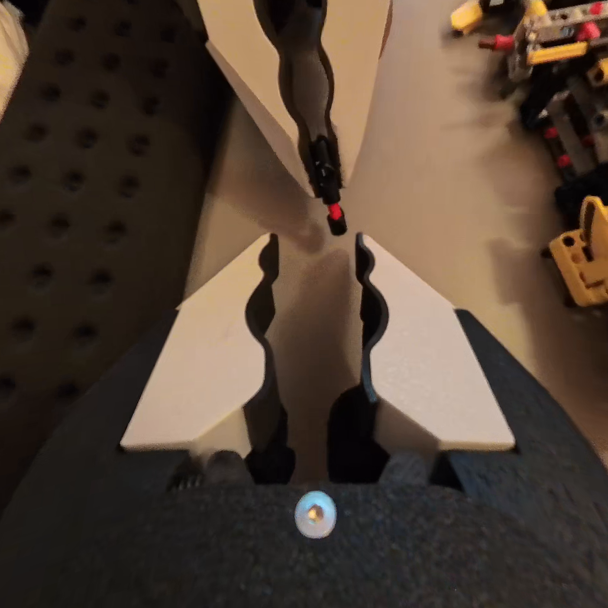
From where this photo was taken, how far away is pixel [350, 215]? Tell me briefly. About 0.166m from the camera.
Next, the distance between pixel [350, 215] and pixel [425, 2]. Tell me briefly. Best guess: 0.146m.
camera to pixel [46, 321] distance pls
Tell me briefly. Maybe 0.142m.
